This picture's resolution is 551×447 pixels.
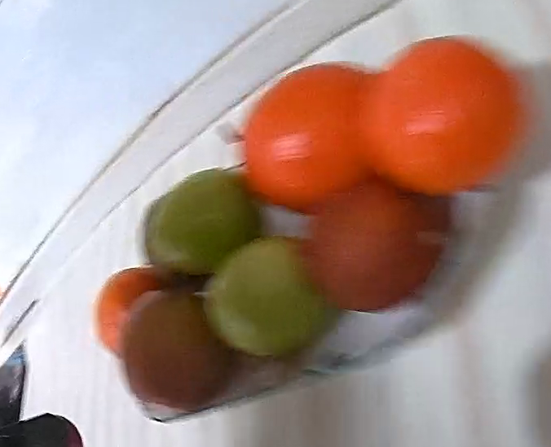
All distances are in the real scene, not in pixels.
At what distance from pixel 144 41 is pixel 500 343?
33.8 cm

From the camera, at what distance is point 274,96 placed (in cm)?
22.4

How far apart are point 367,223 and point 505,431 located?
95mm

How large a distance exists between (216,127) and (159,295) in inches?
8.34

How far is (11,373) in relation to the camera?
26.96 inches

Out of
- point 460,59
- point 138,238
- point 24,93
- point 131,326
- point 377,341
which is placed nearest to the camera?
point 460,59

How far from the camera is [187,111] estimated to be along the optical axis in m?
0.425

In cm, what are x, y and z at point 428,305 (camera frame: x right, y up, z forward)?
(6.7, -3.6, 21.3)

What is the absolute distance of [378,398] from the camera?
0.212m

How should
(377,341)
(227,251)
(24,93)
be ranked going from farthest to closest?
(24,93) > (227,251) > (377,341)

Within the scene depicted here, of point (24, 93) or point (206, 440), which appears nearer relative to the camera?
point (206, 440)

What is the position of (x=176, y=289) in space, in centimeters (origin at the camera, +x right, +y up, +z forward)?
(-5.4, -3.3, 27.0)

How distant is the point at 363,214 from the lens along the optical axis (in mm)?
187

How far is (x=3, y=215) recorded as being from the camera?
54.5cm

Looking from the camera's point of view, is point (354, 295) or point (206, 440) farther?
point (206, 440)

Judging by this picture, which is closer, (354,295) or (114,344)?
(354,295)

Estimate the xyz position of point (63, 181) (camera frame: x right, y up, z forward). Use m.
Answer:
(-0.228, 0.057, 0.510)

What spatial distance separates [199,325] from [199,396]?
1.40 inches

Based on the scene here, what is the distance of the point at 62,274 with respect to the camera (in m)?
0.620

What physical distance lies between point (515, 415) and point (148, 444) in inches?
10.48

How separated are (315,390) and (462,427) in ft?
0.274

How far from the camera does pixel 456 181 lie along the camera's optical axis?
161 millimetres

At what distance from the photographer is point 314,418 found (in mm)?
233
